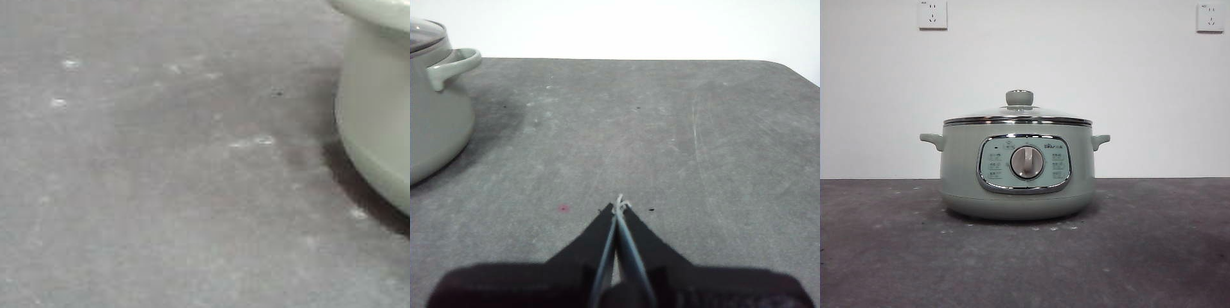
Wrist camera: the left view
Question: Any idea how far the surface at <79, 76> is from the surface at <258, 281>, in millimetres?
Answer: About 267 millimetres

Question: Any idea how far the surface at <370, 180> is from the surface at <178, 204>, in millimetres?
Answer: About 102 millimetres

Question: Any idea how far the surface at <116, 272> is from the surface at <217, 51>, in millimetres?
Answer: About 298 millimetres

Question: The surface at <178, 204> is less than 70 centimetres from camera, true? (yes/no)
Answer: Yes

